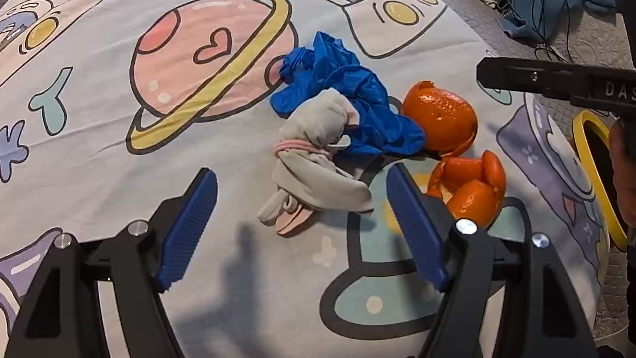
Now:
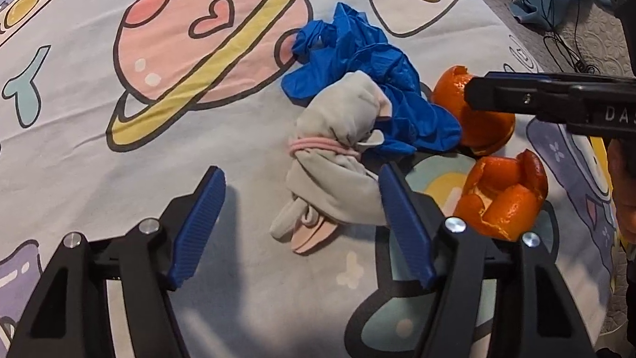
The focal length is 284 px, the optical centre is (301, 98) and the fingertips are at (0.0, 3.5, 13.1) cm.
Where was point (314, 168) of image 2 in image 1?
[292, 164]
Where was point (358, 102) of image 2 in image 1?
[328, 112]
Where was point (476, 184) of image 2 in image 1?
[438, 180]
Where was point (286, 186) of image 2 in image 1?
[272, 181]
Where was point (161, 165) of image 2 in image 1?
[171, 166]
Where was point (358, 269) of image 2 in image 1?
[332, 250]
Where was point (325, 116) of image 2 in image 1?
[300, 123]
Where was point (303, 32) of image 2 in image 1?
[288, 58]
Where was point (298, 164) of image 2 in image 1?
[280, 162]
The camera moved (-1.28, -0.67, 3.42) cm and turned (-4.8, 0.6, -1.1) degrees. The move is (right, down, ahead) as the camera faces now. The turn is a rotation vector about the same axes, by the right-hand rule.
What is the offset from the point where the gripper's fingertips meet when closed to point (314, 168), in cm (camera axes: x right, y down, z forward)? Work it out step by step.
Same point in image 1: (292, 164)
Lens distortion: small
Without the rotation = (292, 164) rotated by (4.8, -0.6, 1.1) degrees = (288, 139)
Parallax in y = 139 - 168 = -29 px
Pixels from centre = 139 - 98 = 41 px
Depth = (focal length * move down - pixels from centre * move ahead) / parallax = (284 * (-0.67) - 41 * 3.42) / (-29) = (-190.28 - 140.22) / (-29) = -330.5 / (-29) = 11.4 cm
Right of the camera = (x - centre x) * depth / focal length = (314 - 301) * 11.4 / 284 = 0.5 cm
Down from the camera = (y - centre y) * depth / focal length = (168 - 98) * 11.4 / 284 = 2.8 cm
Offset = (right, down, depth) - fingertips = (0.5, 2.8, 11.4) - (0.0, 3.5, 13.1) = (0.5, -0.7, -1.7) cm
Between the fingers? maybe
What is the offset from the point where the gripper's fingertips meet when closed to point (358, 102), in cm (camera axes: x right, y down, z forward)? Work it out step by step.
Same point in image 1: (328, 112)
Lens distortion: small
Without the rotation = (328, 112) rotated by (4.8, -0.6, 1.1) degrees = (325, 89)
Parallax in x = 325 - 358 = -33 px
Pixels from centre = 325 - 301 = 24 px
Depth = (focal length * move right - pixels from centre * move ahead) / parallax = (284 * (-1.28) - 24 * 3.42) / (-33) = (-363.52 - 82.08) / (-33) = -445.6 / (-33) = 13.5 cm
Right of the camera = (x - centre x) * depth / focal length = (358 - 301) * 13.5 / 284 = 2.7 cm
Down from the camera = (y - centre y) * depth / focal length = (102 - 98) * 13.5 / 284 = 0.2 cm
Offset = (right, down, depth) - fingertips = (2.7, 0.2, 13.5) - (0.0, 3.5, 13.1) = (2.7, -3.3, 0.4) cm
Between the fingers? no
